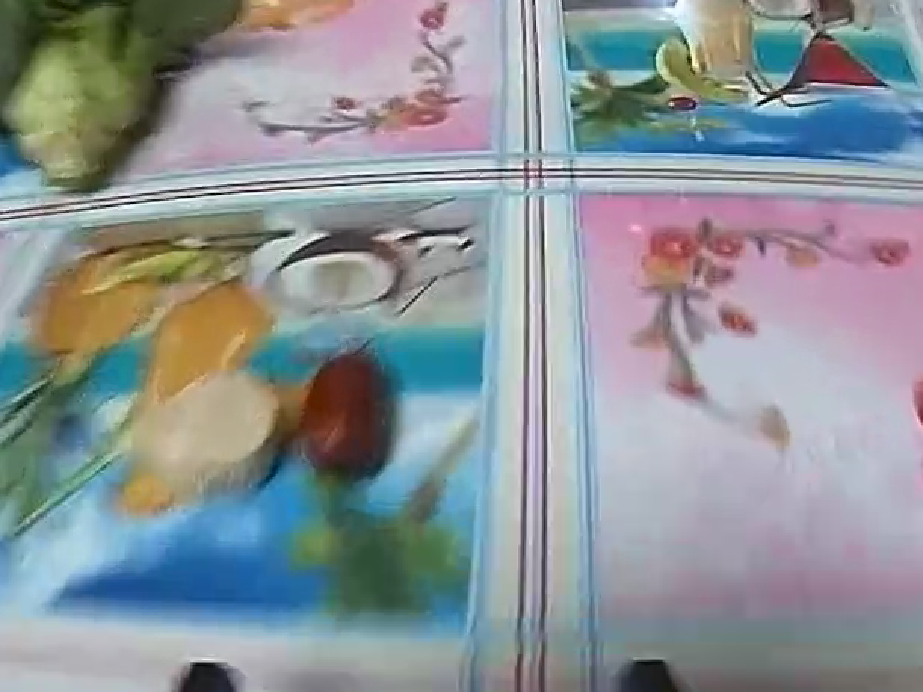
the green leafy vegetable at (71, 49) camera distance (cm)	24
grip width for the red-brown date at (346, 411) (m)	0.02
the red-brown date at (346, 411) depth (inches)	7
